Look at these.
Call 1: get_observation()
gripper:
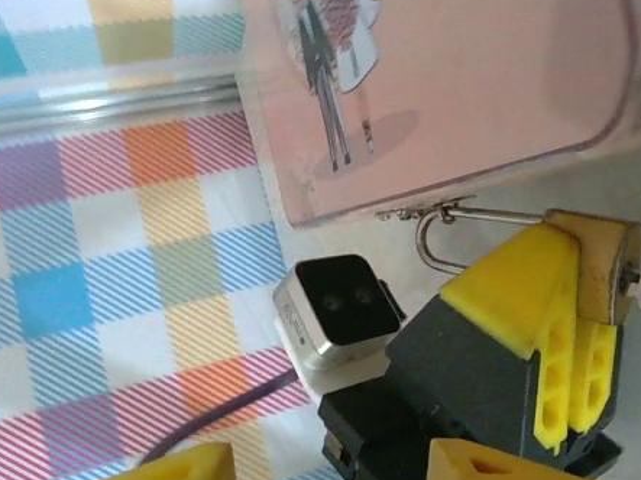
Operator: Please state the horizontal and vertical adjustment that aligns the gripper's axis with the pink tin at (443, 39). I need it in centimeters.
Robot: Right 2.8 cm, then up 5.9 cm
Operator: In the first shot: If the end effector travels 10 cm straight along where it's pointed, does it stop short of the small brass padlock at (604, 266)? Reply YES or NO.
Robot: NO
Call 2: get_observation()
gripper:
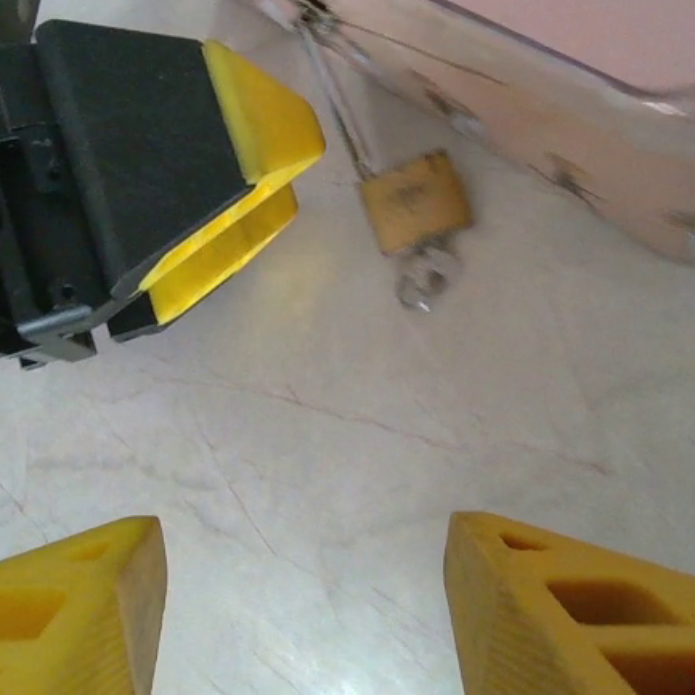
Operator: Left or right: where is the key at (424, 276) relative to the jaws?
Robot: Right
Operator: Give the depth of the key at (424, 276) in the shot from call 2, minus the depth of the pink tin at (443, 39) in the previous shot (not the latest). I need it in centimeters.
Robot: 6.7 cm
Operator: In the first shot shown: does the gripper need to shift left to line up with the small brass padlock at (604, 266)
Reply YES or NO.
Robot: NO
